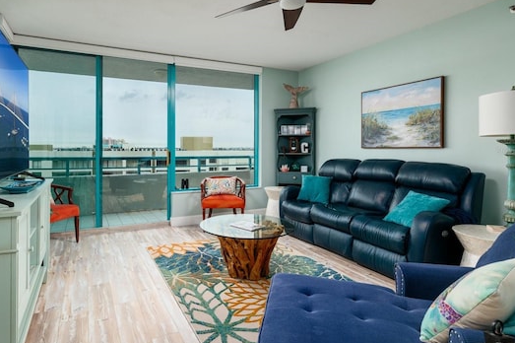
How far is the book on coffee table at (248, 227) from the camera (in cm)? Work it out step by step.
Endpoints: (231, 223), (261, 229)
Physical size ≈ 29.4 cm
Apparent size = √((261 - 231)² + (229 - 223)²) = 31 px
Focal length ≈ 310 px
Distance from the camera = focal length · physical size / apparent size = 310 · 29.4 / 31 = 294.0 cm
